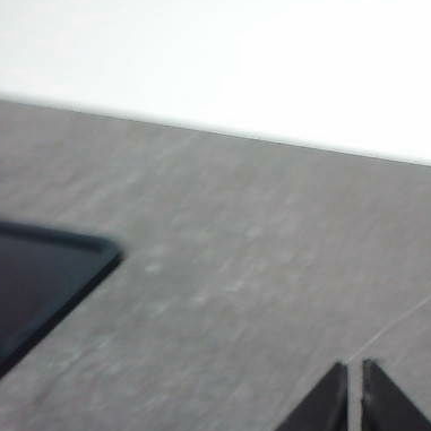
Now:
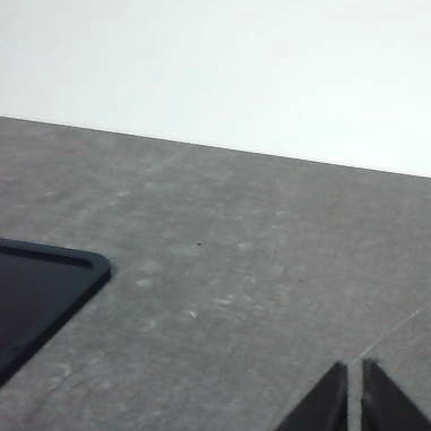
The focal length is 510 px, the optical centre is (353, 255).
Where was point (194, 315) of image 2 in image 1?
[202, 300]
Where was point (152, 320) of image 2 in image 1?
[161, 305]
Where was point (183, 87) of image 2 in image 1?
[193, 72]
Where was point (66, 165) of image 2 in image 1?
[76, 150]
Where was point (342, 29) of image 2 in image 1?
[353, 14]
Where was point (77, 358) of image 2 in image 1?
[86, 341]
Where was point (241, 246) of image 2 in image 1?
[250, 232]
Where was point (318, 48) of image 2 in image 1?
[329, 33]
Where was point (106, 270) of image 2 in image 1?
[116, 255]
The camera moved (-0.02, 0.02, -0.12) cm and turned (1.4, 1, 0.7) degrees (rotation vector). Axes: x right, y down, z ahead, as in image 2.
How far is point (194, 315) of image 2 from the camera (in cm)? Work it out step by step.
Match in image 1: (202, 300)
Lens distortion: small
With the camera's turn undone = (202, 300) rotated by (-1.4, -1, -0.7) degrees = (193, 315)
Parallax in x = 193 − 194 = -1 px, too small to triangulate
Estimated depth ≈ 37.5 cm
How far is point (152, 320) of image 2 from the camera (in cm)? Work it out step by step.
Match in image 1: (161, 305)
Lens distortion: small
With the camera's turn undone = (161, 305) rotated by (-1.4, -1, -0.7) degrees = (151, 320)
Parallax in x = 151 − 152 = -1 px, too small to triangulate
Estimated depth ≈ 36.3 cm
